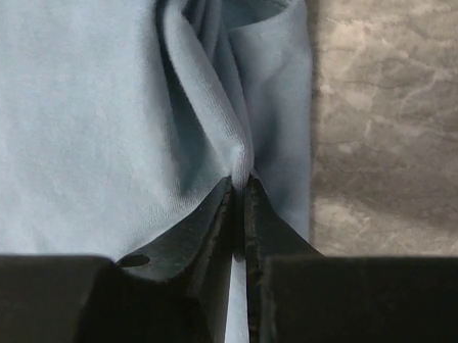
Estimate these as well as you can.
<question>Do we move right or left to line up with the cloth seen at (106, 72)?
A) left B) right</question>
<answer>A</answer>
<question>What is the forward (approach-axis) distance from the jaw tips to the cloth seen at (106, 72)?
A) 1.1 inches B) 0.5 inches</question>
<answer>A</answer>
